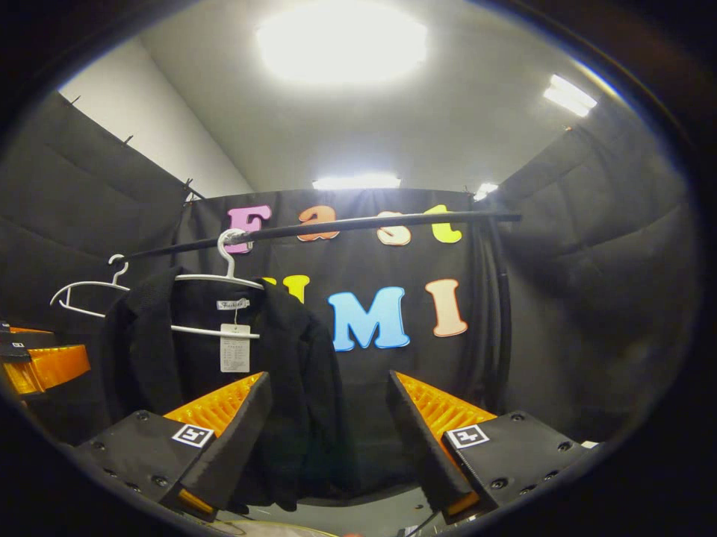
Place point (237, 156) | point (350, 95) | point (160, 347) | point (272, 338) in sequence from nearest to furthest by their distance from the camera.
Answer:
point (160, 347) < point (272, 338) < point (350, 95) < point (237, 156)

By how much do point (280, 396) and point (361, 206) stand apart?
1178 mm

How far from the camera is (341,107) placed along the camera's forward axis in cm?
184.5

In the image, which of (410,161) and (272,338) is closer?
(272,338)

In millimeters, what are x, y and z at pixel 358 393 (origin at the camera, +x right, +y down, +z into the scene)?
(12, 585, 868)

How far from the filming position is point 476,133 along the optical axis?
2.072 meters

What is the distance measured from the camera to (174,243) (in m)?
1.132

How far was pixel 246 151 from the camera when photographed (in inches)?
91.07

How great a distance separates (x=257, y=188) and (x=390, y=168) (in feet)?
6.164

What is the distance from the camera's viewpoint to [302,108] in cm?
181.2

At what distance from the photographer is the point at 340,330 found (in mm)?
994

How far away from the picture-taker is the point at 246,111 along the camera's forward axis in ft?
5.627

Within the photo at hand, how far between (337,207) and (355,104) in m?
1.520

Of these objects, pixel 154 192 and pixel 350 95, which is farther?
pixel 350 95

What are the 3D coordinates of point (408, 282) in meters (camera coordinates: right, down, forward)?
(0.233, 0.071, 1.082)

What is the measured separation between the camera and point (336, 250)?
3.841 ft

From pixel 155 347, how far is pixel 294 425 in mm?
260

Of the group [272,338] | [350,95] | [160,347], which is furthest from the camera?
[350,95]

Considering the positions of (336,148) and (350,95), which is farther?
(336,148)

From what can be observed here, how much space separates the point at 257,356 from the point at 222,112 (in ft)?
8.736

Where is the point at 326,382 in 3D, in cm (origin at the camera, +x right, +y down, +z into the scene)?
(-5.3, 23.0, 37.8)

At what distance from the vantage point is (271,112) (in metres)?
1.806

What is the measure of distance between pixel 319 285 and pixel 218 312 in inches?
30.05
